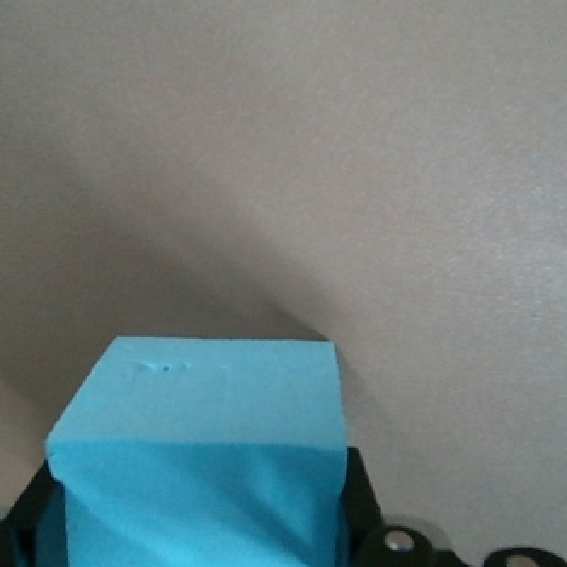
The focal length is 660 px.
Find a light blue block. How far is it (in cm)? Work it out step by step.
Pixel: (196, 453)
Edge pixels: (67, 493), (339, 493)
Size in the image = 339 - 67 = 272 px
True size ≈ 5.6 cm
Distance from the camera = focal length * true size / size in the image = 660 * 5.6 / 272 = 13.6 cm
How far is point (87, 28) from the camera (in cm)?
16.7
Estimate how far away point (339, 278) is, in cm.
17.7
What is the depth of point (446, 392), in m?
0.183
